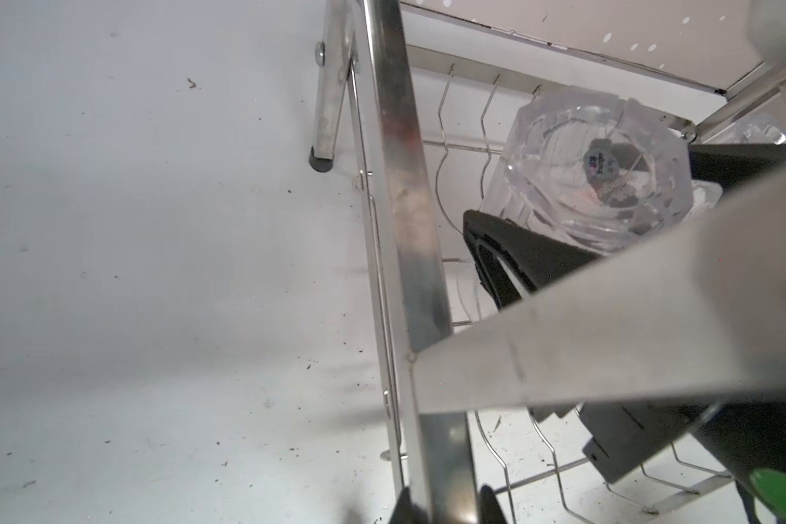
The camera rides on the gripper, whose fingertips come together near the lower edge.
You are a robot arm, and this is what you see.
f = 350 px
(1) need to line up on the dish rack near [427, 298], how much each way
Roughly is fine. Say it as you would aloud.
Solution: Three millimetres left; fifty-one millimetres up.
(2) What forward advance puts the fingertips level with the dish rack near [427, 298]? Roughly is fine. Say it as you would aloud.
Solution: Twelve millimetres.
